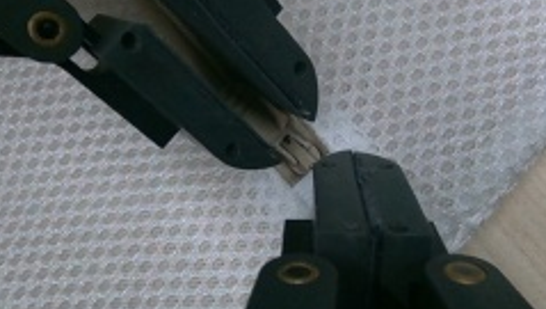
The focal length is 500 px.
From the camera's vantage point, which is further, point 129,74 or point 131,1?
point 131,1

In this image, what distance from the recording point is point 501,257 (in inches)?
4.21

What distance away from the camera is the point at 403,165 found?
10.7cm

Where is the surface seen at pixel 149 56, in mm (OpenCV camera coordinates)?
(-19, -16, 81)

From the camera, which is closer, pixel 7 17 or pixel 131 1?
pixel 7 17

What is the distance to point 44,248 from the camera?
0.413ft

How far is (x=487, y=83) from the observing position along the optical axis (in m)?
0.11

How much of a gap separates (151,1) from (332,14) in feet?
0.15

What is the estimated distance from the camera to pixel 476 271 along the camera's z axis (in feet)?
0.21

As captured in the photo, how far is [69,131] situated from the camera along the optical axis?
13.1 cm

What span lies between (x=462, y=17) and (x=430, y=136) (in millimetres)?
30

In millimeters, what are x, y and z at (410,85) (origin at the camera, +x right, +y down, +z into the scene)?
(32, -16, 114)

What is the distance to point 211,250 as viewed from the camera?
11.6cm

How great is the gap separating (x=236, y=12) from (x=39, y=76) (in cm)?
7.3

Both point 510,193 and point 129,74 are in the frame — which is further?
point 510,193

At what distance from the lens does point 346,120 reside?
11.6 centimetres
